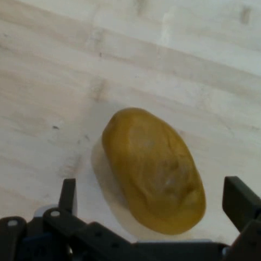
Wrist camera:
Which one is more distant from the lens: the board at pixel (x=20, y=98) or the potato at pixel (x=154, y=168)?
The board.

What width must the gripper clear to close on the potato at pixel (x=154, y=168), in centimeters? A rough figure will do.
5 cm.

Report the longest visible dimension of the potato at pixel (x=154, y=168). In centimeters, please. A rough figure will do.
9 cm.

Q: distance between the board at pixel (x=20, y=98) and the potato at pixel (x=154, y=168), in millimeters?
137 mm.

